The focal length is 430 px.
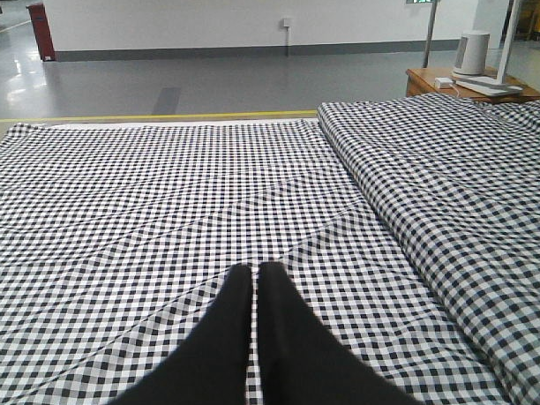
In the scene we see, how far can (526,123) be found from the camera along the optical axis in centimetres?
121.1

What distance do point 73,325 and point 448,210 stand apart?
68.9 centimetres

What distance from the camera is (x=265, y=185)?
110.1 cm

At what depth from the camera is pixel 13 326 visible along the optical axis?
2.303 ft

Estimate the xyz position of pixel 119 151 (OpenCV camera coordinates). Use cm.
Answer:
(-45.3, -15.4, 130.3)

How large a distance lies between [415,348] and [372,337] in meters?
0.06

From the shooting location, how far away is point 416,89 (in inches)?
80.63

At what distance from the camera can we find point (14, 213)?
1.01 m

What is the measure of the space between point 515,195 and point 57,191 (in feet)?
3.39

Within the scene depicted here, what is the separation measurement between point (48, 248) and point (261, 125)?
2.657 ft

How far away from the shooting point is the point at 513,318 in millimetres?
608

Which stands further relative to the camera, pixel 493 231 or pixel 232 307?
pixel 493 231

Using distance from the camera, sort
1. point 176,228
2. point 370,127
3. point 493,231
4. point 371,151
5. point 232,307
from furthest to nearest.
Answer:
point 370,127
point 371,151
point 176,228
point 493,231
point 232,307

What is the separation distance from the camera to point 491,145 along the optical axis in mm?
1092

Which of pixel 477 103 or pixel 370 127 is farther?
pixel 477 103

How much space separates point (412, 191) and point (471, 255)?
22.7 centimetres

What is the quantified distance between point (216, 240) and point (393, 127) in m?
0.64

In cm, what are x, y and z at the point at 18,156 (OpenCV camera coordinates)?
(-74.2, -13.5, 127.2)

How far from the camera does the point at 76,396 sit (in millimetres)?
593

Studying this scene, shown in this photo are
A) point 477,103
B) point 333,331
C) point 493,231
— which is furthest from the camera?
point 477,103

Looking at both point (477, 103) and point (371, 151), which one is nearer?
point (371, 151)

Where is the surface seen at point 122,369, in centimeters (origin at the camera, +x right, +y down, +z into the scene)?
(-20.9, 23.5, 62.7)

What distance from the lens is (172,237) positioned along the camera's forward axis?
91.1 centimetres
